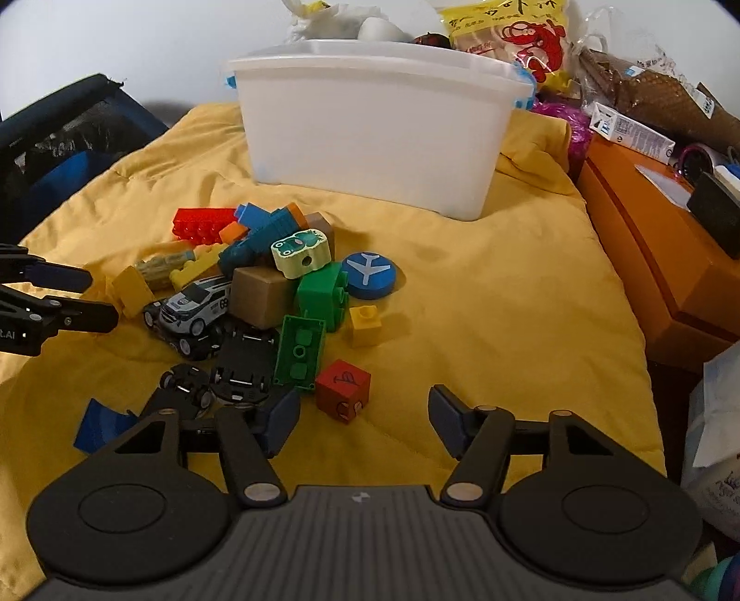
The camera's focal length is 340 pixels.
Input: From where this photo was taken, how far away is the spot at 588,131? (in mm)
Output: around 367 mm
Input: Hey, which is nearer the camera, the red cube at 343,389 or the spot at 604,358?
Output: the red cube at 343,389
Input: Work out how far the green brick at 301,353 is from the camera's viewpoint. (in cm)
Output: around 17.4 cm
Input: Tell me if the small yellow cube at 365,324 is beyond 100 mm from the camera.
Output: yes
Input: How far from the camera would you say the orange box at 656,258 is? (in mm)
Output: around 207 mm
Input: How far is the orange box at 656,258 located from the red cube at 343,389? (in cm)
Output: around 26.6 cm
